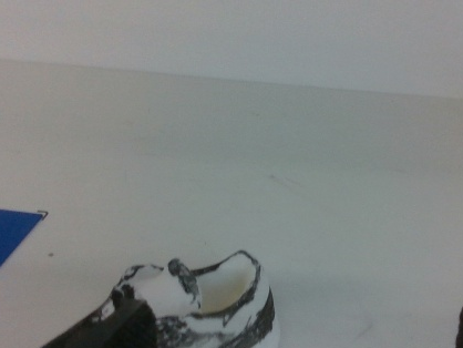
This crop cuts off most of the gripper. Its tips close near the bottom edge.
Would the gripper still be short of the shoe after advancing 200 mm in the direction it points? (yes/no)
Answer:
no
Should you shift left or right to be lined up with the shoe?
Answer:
left
